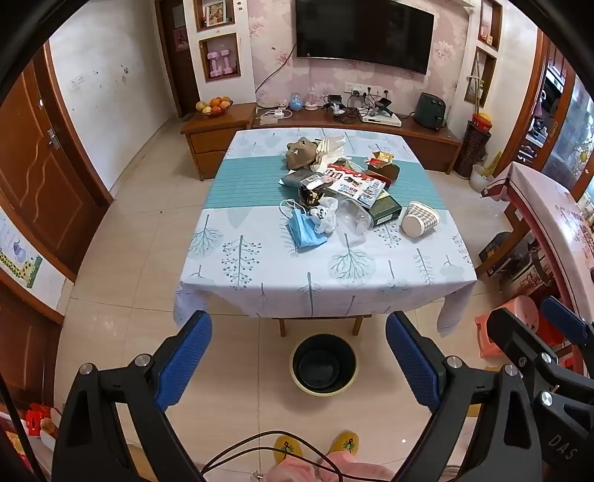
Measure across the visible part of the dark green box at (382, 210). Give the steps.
True span: about 5.5 cm
Edge pixels: (375, 201), (390, 220)
Span in the image = sqrt((390 - 375)^2 + (220 - 201)^2) = 24 px
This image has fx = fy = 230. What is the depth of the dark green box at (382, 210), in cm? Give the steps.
Depth = focal length * true span / span in the image = 230 * 5.5 / 24 = 52.7 cm
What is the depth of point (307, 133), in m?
0.76
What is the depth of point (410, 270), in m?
0.43
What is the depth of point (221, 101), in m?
1.29
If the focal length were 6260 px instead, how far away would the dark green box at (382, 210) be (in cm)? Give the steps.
Depth = focal length * true span / span in the image = 6260 * 5.5 / 24 = 1434.6 cm
